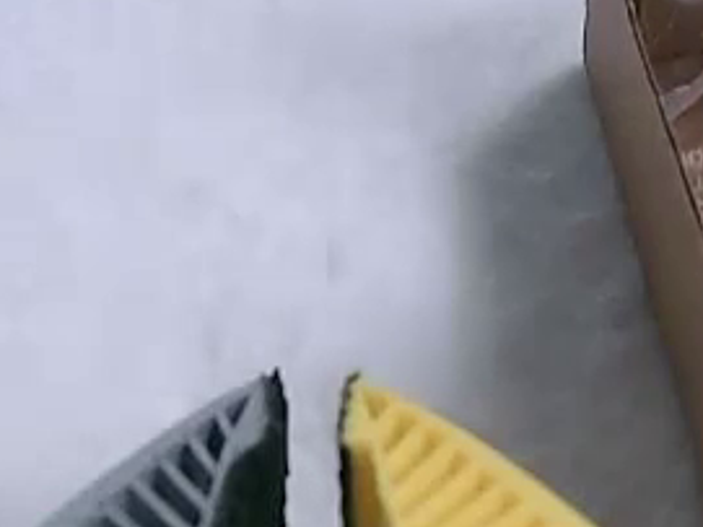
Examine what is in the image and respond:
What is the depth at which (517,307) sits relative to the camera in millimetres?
223

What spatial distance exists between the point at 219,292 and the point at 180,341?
1.3 cm

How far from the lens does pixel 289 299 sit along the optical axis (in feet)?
0.76

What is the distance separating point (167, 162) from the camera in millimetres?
256

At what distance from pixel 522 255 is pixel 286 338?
1.92 inches

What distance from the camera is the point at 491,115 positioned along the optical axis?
25.0cm

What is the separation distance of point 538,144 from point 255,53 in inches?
2.81

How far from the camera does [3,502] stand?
21.6cm

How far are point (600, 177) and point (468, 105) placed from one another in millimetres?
34

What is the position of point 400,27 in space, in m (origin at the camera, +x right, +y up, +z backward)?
(0.011, 0.055, -0.269)

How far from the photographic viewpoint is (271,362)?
0.735 feet

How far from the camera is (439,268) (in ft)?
0.76

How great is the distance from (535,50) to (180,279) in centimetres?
9.4

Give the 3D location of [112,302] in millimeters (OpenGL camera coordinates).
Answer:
(-48, -8, -237)

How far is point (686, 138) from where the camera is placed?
0.707ft

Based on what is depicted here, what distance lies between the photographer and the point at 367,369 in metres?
0.22

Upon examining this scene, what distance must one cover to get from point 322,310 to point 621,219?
6.2cm

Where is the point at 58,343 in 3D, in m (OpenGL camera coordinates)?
(-0.058, -0.016, -0.233)
